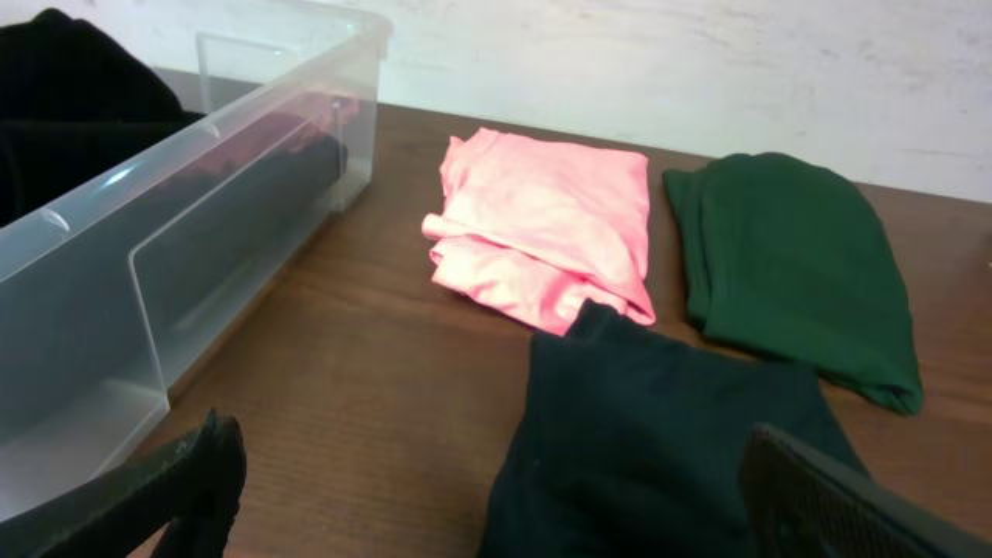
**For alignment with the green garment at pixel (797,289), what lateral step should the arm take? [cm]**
Right by 20.6 cm

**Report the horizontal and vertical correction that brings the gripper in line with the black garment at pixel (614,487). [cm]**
Right by 5.4 cm and down by 10.6 cm

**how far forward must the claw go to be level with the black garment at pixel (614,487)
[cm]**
9.2 cm

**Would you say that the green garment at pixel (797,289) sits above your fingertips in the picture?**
Yes

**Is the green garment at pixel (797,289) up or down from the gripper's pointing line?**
Down

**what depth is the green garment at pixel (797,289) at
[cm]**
34.0 cm

